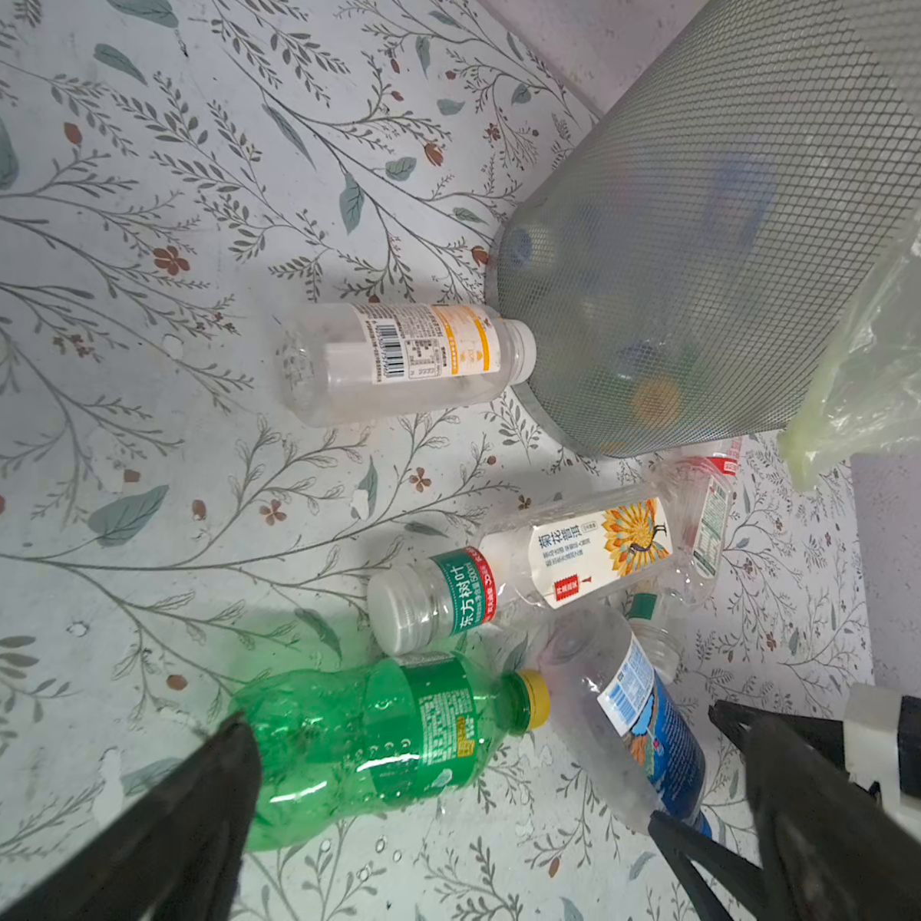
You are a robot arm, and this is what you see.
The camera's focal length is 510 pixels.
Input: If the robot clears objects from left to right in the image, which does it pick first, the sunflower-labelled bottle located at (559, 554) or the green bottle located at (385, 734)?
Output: The green bottle
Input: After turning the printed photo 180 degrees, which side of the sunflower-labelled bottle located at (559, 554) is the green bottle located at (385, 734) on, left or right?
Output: Right
